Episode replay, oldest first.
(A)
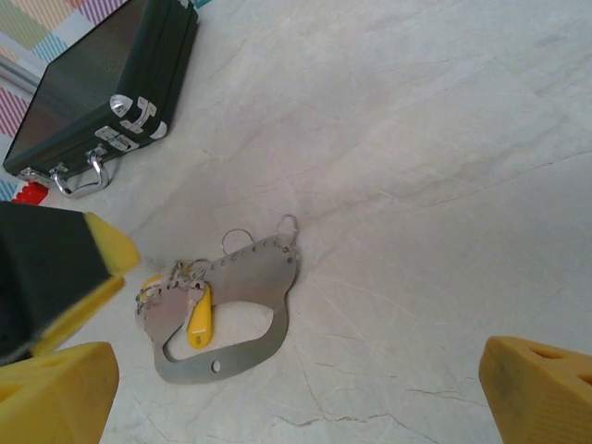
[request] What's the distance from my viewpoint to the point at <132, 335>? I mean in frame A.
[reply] 31.0 centimetres.
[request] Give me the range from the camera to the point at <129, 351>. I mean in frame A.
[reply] 30.5 centimetres.
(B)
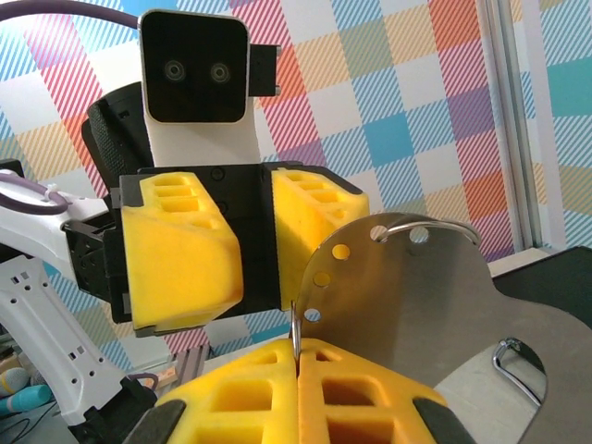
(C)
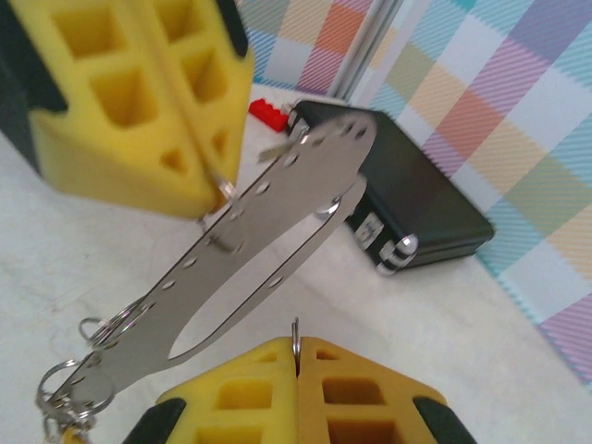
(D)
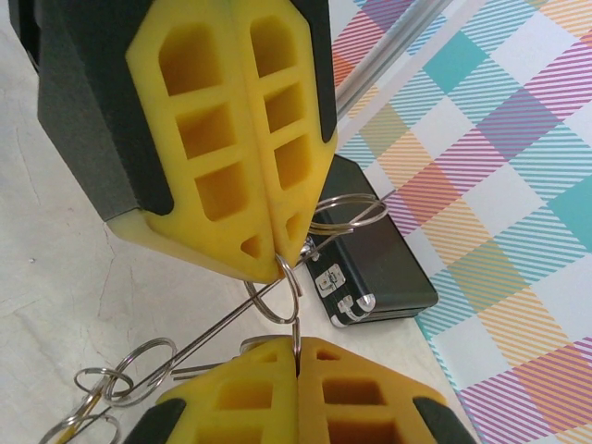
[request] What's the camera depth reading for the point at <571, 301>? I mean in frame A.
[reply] 15.4 centimetres.
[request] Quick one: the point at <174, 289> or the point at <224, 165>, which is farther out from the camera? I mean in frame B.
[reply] The point at <224, 165>.
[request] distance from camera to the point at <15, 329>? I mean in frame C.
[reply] 25.2 centimetres.
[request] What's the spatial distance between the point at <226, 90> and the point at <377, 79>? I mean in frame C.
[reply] 77.3 centimetres.
